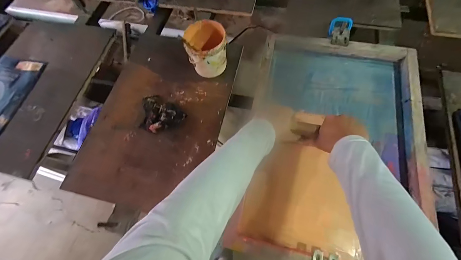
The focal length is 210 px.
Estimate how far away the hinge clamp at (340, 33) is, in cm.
72.1
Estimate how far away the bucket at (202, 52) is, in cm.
67.8
